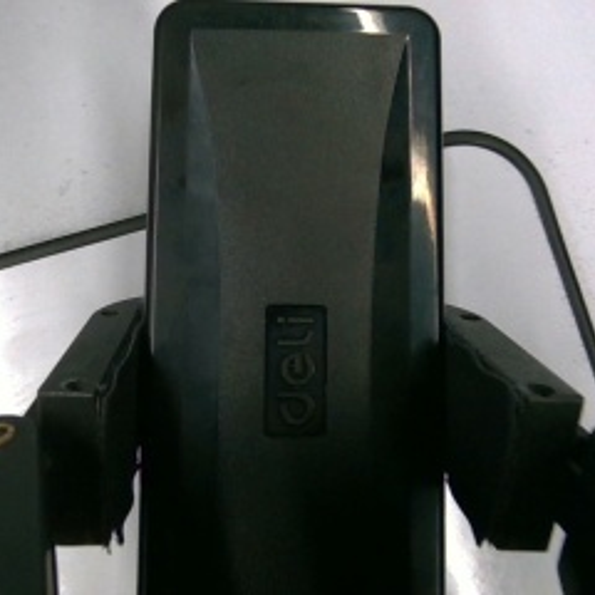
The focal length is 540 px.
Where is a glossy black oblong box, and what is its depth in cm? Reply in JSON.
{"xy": [291, 435], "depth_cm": 7.7}
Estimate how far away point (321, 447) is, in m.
0.077
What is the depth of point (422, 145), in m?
0.081
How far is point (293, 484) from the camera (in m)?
0.076
